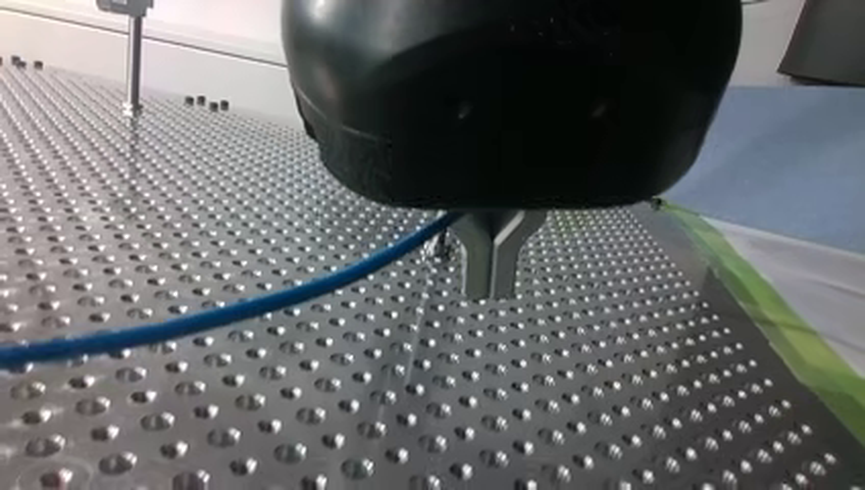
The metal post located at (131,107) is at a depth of 62 cm.
